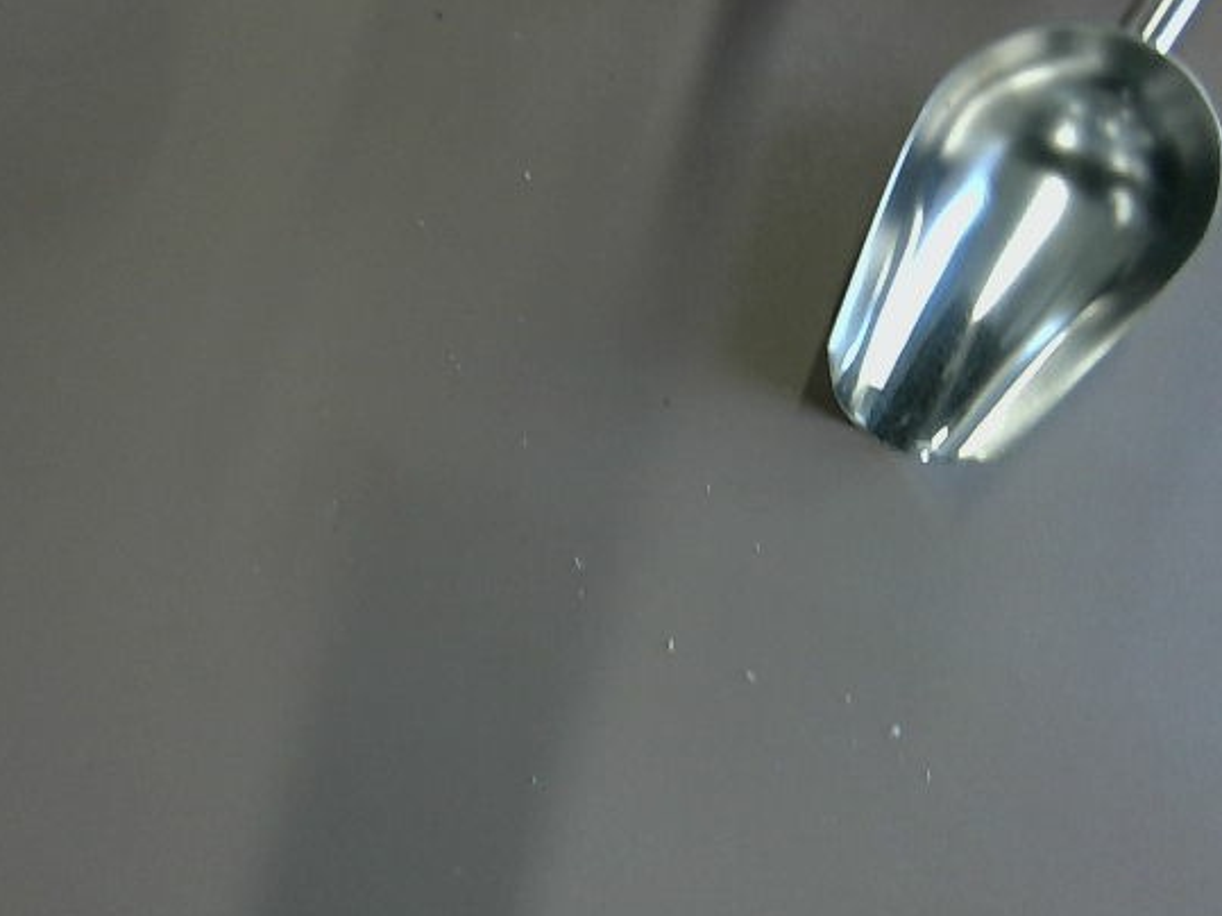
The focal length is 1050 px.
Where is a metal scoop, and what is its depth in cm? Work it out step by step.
Position in the image: (1055, 184)
Opposite edges: (978, 54), (1196, 242)
Apparent size = sqrt((1196 - 978)**2 + (242 - 54)**2) = 288 px
Actual size ~ 9.1 cm
Distance = focal length * actual size / apparent size = 1050 * 9.1 / 288 = 33.2 cm
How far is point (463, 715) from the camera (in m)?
0.363
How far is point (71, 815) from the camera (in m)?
0.365
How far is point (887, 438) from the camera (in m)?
0.356
